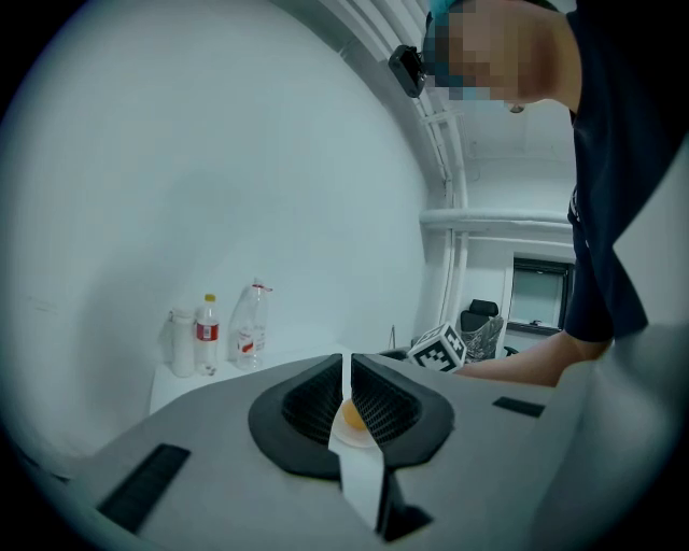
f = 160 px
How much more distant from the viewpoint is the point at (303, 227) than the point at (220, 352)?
23.6 cm.
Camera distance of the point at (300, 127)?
58.1 cm.
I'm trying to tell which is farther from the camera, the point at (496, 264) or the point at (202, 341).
The point at (496, 264).
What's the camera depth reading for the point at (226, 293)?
46.4 cm.
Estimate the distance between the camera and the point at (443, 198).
198.8 cm.
